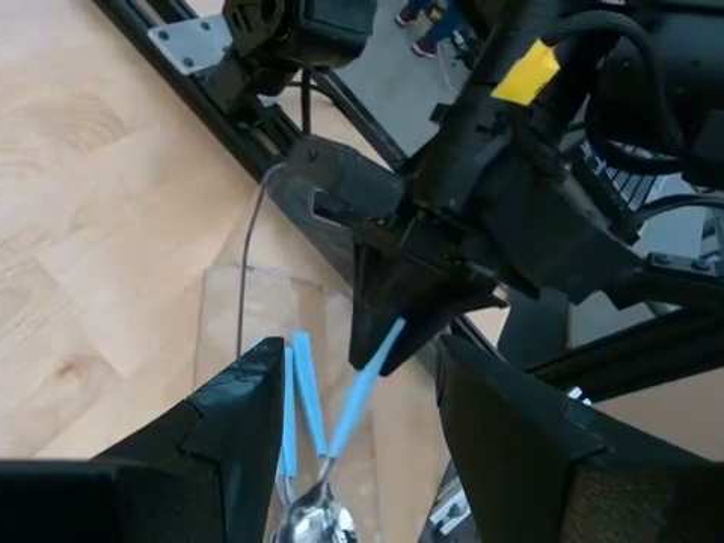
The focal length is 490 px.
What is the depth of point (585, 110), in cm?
21.7
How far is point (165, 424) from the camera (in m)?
0.066
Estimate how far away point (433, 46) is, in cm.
300.9
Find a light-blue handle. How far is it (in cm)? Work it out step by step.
Pixel: (299, 338)
Edges: (298, 331), (319, 456)
Size in the image = sqrt((319 - 298)**2 + (456 - 331)**2) = 127 px
Real size ~ 9.0 cm
Distance from the camera = focal length * real size / size in the image = 490 * 9.0 / 127 = 34.7 cm
